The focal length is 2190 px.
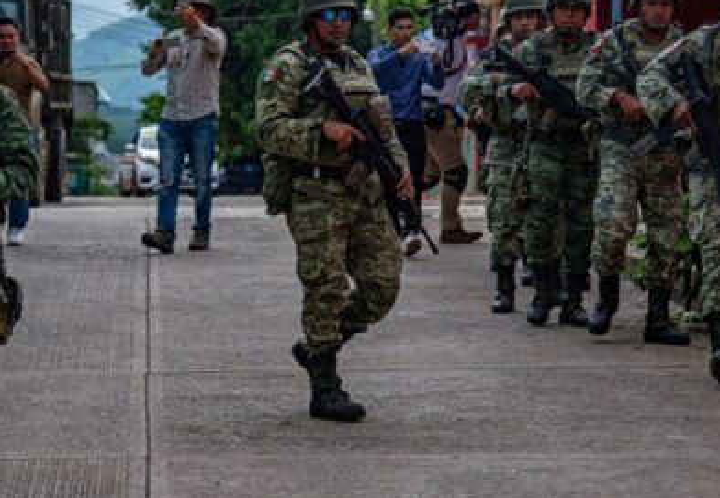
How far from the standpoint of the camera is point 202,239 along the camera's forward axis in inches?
636

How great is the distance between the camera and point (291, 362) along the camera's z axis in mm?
10800

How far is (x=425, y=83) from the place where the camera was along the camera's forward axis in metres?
15.8

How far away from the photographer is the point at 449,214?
1708 cm

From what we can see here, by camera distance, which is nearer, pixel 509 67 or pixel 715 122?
pixel 715 122

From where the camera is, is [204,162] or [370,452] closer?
[370,452]

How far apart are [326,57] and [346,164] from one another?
0.47 metres

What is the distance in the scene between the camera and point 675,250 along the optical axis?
36.5 ft

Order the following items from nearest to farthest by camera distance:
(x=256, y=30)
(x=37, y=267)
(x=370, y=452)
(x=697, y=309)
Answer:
(x=370, y=452) < (x=697, y=309) < (x=37, y=267) < (x=256, y=30)

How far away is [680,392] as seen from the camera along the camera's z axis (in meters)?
9.96

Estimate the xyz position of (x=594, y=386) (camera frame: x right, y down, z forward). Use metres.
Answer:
(1.08, 0.63, 10.12)

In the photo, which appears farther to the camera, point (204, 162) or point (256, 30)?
point (256, 30)

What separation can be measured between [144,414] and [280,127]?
1362 mm

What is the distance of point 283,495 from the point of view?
7643mm

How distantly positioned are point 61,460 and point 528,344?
3.80 metres

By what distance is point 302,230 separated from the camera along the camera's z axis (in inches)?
362

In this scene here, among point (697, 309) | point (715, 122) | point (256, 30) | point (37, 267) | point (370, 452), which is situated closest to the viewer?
point (370, 452)

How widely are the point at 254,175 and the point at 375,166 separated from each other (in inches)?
1798

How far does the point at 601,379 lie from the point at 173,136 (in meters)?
6.24

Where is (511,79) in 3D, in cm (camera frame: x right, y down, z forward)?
(84, -94, 1218)

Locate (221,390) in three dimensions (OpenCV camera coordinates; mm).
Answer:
(-632, 644, 9988)

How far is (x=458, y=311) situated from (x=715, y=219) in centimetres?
319

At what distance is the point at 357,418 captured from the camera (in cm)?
920
